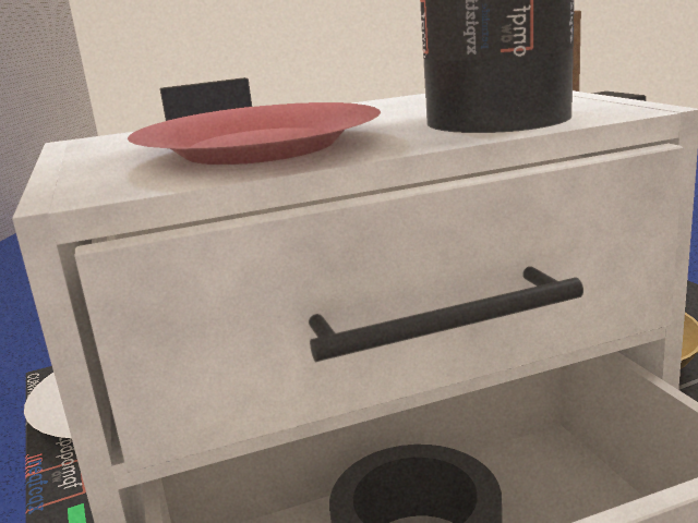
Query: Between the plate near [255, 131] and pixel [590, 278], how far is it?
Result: 8.7 in
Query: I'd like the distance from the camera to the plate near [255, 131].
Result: 17.5 in
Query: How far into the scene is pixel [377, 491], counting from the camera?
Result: 18.4 in
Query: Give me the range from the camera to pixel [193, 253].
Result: 12.7 in
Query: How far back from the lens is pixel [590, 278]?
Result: 15.8 in
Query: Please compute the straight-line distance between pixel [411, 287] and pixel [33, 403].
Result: 18.7 in
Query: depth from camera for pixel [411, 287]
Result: 14.4 in
